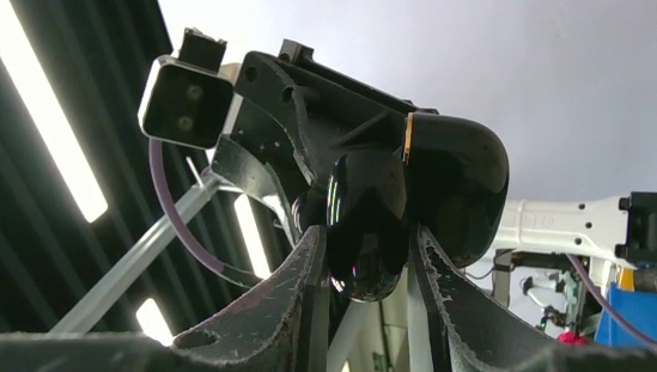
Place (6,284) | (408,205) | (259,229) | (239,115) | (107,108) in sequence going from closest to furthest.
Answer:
(408,205), (239,115), (6,284), (107,108), (259,229)

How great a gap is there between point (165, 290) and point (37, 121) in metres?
1.22

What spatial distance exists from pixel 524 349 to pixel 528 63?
2.464 feet

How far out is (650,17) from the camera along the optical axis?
2.065 feet

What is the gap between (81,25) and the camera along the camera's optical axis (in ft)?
7.21

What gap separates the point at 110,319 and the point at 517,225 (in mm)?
2389

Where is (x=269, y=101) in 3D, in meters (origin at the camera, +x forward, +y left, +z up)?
(0.240, 0.026, 0.039)

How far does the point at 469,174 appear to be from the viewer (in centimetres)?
13.3

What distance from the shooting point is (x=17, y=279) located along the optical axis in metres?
2.06

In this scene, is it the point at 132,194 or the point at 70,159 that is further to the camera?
the point at 132,194

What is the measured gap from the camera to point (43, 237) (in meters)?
2.11

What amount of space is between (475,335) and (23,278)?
233.0 cm

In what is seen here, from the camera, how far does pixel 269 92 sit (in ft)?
0.79

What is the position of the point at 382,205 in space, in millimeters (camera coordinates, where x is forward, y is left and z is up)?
(123, -13, -4)

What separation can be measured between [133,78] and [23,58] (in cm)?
59.3

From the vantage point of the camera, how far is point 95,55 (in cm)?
226.6

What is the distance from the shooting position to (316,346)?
0.10 metres

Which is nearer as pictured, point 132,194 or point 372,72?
point 372,72

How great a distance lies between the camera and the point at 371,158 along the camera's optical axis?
12.8 cm

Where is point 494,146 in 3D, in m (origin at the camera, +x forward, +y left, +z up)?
(0.134, -0.045, 0.011)

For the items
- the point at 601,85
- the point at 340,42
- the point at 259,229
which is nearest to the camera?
the point at 601,85

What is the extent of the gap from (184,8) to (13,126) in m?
1.38

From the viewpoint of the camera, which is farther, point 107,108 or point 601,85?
point 107,108
